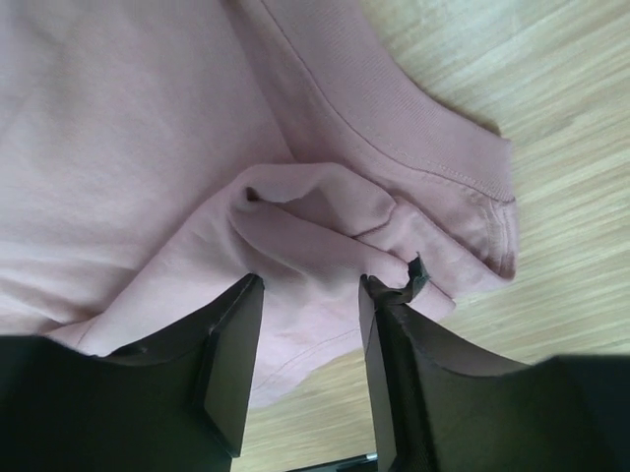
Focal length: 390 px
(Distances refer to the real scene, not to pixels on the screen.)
Please determine how far apart point (170, 274) and point (135, 160) are. Tell me briefly. -> About 46 mm apart.
From the camera, how far is point (170, 274)? Answer in a sentence. -> I'd say 155 mm.
How far off is point (158, 225) from whoever took this picture? Answer in a sentence. -> The depth is 163 mm.
